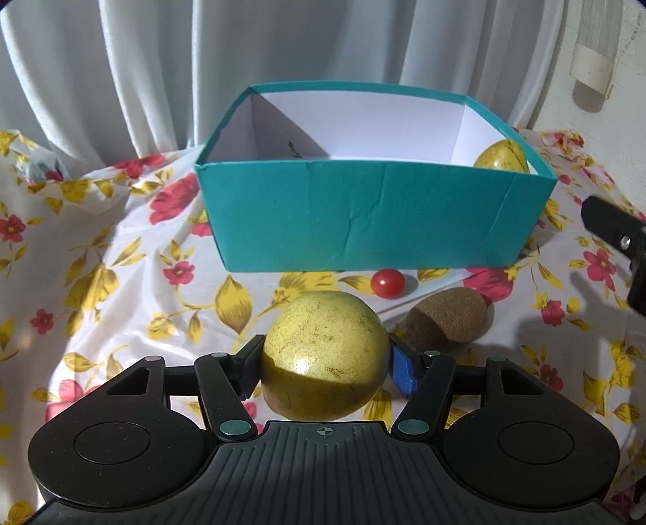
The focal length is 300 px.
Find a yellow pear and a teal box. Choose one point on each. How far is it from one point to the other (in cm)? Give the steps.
Yellow pear: pixel (326, 354), depth: about 10.8 cm
Teal box: pixel (315, 175), depth: about 18.6 cm
Difference across the image: about 9.0 cm
Depth difference = 18.6 - 10.8 = 7.8 cm
Total distance = sqrt(difference across the image^2 + depth difference^2) = sqrt(9.0^2 + 7.8^2) = 11.9 cm
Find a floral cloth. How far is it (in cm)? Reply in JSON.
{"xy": [113, 274], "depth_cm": 25.7}
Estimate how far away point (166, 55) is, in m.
0.293
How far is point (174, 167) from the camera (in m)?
0.355
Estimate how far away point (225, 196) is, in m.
0.197
